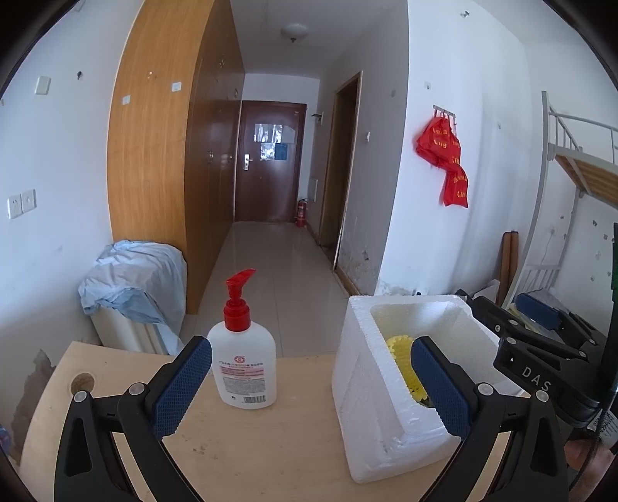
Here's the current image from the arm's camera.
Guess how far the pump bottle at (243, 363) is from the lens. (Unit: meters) Roughly 0.230 m from the viewpoint.
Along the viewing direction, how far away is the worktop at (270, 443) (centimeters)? Around 23.3 cm.
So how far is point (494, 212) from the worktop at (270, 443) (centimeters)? roughly 217.8 cm
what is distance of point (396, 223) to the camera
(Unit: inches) Somewhere near 55.1 in.
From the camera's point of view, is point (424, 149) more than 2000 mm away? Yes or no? no
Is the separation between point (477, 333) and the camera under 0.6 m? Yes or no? yes
